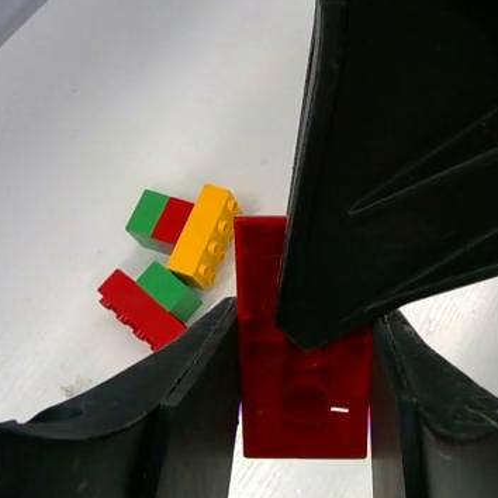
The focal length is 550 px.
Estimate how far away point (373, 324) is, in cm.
12.4
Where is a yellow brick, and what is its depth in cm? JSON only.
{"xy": [197, 256], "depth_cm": 34.9}
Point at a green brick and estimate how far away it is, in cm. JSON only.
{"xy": [151, 206], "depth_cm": 36.5}
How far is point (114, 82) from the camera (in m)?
0.445
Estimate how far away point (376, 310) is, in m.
0.116
